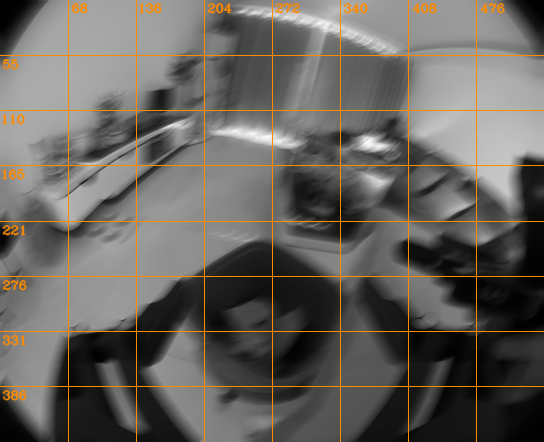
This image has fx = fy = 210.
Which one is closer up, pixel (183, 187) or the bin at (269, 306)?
the bin at (269, 306)

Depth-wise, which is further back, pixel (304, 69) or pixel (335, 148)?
pixel (304, 69)

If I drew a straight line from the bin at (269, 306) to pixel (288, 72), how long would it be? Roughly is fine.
about 3.6 metres

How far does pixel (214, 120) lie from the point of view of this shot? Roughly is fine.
about 2.9 metres

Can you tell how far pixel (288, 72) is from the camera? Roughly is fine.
about 2.8 metres

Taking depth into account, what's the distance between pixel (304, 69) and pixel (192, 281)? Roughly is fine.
about 3.7 metres

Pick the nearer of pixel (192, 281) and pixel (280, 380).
pixel (280, 380)

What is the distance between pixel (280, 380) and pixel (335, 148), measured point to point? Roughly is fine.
about 2.3 metres

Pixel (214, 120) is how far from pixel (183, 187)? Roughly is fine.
about 1.8 metres

